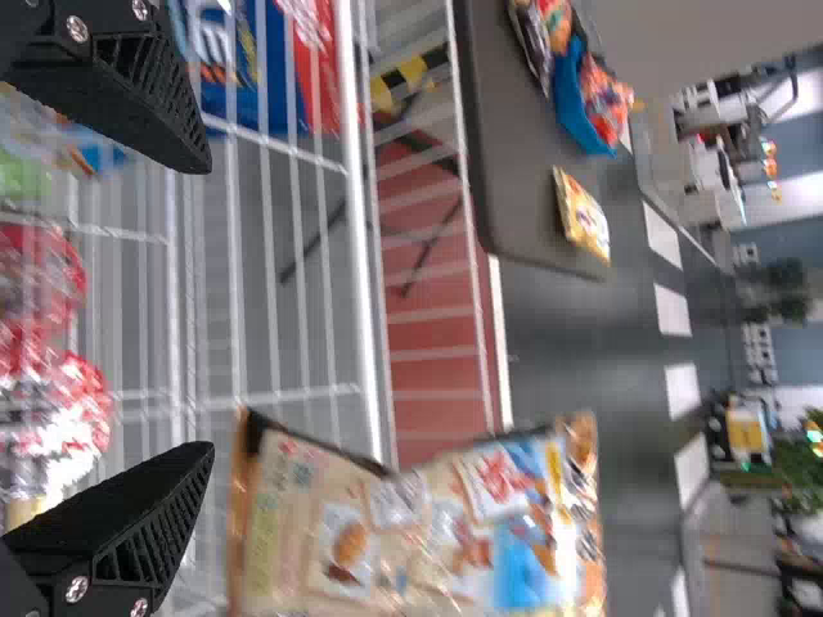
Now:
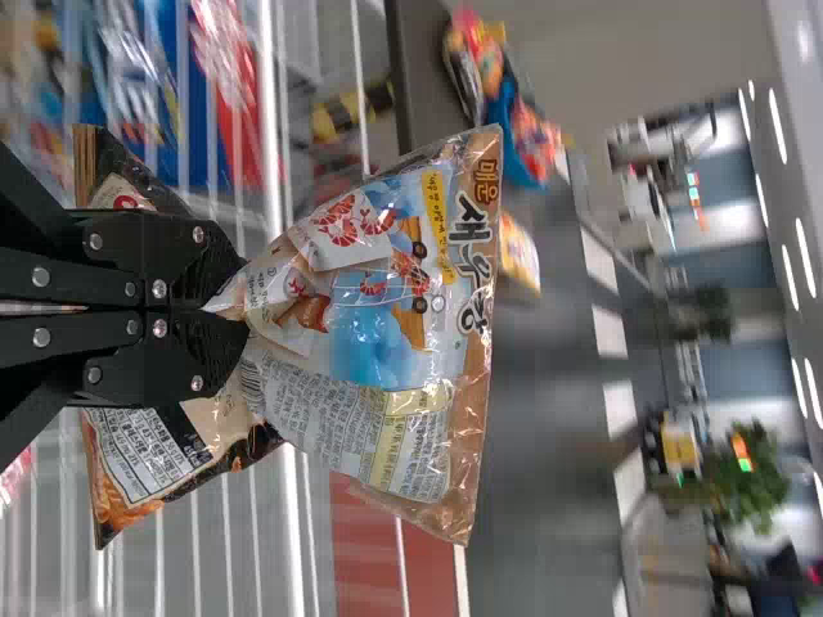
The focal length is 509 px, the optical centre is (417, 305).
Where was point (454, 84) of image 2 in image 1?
[520, 39]
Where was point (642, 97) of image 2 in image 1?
[723, 51]
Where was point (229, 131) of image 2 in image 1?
[307, 75]
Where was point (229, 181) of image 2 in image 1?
[308, 128]
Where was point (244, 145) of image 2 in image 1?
[323, 90]
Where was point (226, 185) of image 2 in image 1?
[305, 132]
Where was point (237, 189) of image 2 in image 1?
[316, 135]
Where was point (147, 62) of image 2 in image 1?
[224, 0]
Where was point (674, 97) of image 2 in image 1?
[761, 49]
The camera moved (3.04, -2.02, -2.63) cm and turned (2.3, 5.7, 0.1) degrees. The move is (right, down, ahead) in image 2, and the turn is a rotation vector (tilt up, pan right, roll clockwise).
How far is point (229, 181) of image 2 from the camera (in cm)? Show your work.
Same point in image 1: (308, 128)
Lens distortion: small
With the camera's turn undone = (308, 128) rotated by (-2.3, -5.7, -0.1) degrees = (255, 146)
Shift in y = 146 - 181 = -35 px
Pixels from centre = 146 - 305 = -159 px
Depth = (focal length * move down - pixels from centre * move ahead) / shift = (509 * (-2.02) - (-159) * (-2.63)) / (-35) = (-1028.18 - 418.17) / (-35) = -1446.35 / (-35) = 41.3 cm
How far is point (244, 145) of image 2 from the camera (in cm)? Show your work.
Same point in image 1: (323, 90)
Lens distortion: small
With the camera's turn undone = (323, 90) rotated by (-2.3, -5.7, -0.1) degrees = (271, 109)
Shift in y = 109 - 145 = -36 px
Pixels from centre = 109 - 305 = -196 px
Depth = (focal length * move down - pixels from centre * move ahead) / shift = (509 * (-2.02) - (-196) * (-2.63)) / (-36) = (-1028.18 - 515.48) / (-36) = -1543.66 / (-36) = 42.9 cm
